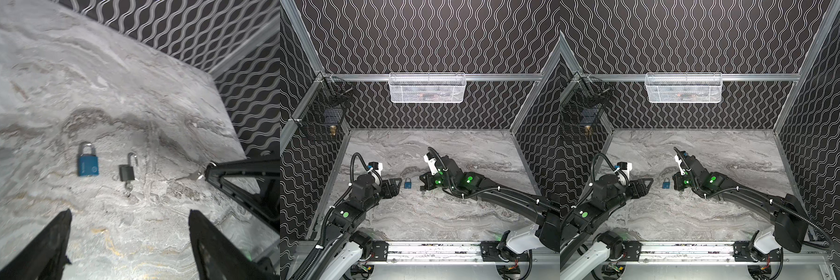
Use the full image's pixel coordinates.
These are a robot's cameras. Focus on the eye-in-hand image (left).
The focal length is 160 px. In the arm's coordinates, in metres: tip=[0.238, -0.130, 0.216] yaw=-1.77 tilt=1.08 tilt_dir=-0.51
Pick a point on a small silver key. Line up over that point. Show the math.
Small silver key: at (192, 176)
Going straight down, the gripper lands at: (64, 227)
Offset right in the image ≈ 0.328 m
Offset up in the image ≈ 0.118 m
Image right, in the arm's axes = (cos(yaw), sin(yaw)) = (cos(-1.77), sin(-1.77)) = (-0.198, -0.980)
Image up, in the arm's axes = (-sin(yaw), cos(yaw)) = (0.980, -0.198)
Move = offset right × image right + offset up × image up = 0.328 × (-0.198, -0.980) + 0.118 × (0.980, -0.198) = (0.051, -0.345) m
New position = tip + move = (0.238, -0.130) + (0.051, -0.345) = (0.289, -0.475) m
Length of the move = √(0.051² + (-0.345)²) = 0.349 m
Lined up already (within 0.02 m)? 0.349 ≥ 0.02, so no
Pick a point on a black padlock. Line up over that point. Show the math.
Black padlock: at (126, 172)
Going straight down, the gripper lands at: (64, 227)
Offset right in the image ≈ 0.105 m
Offset up in the image ≈ 0.094 m
Image right, in the arm's axes = (cos(yaw), sin(yaw)) = (cos(-1.77), sin(-1.77)) = (-0.198, -0.980)
Image up, in the arm's axes = (-sin(yaw), cos(yaw)) = (0.980, -0.198)
Move = offset right × image right + offset up × image up = 0.105 × (-0.198, -0.980) + 0.094 × (0.980, -0.198) = (0.071, -0.122) m
New position = tip + move = (0.238, -0.130) + (0.071, -0.122) = (0.309, -0.252) m
Length of the move = √(0.071² + (-0.122)²) = 0.141 m
Lined up already (within 0.02 m)? 0.141 ≥ 0.02, so no
